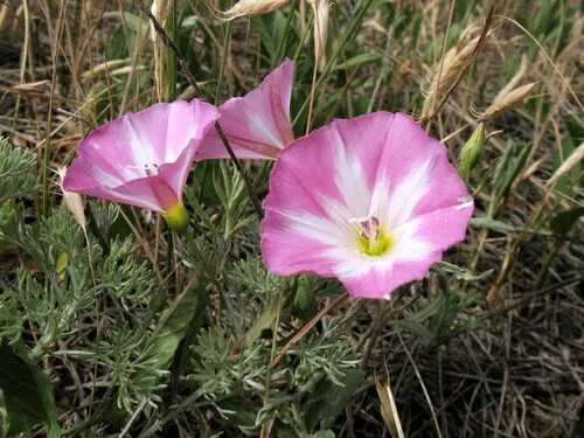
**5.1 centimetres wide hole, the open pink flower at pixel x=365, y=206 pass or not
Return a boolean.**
true

